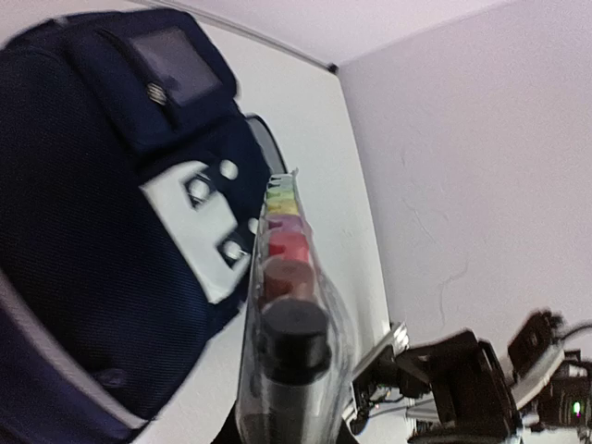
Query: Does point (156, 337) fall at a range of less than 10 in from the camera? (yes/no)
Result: Yes
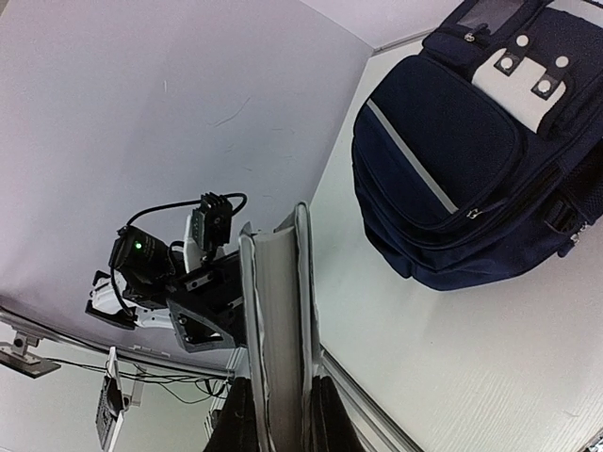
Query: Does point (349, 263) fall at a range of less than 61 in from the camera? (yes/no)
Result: Yes
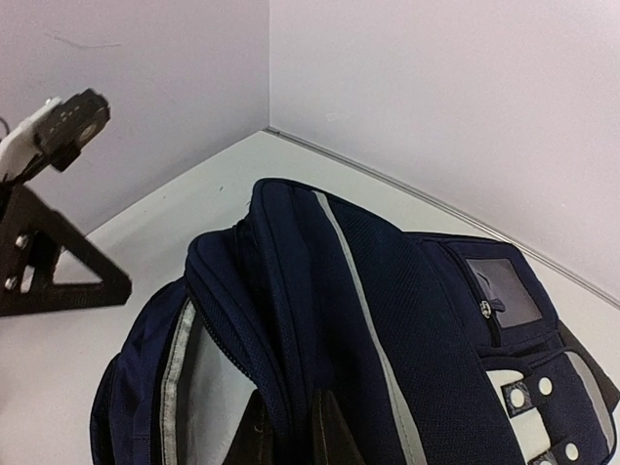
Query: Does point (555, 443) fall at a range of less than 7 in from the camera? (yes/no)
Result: No
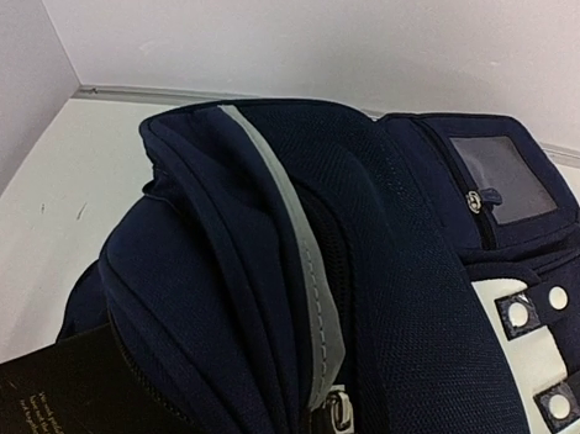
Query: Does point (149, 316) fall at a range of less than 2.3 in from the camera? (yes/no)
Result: No
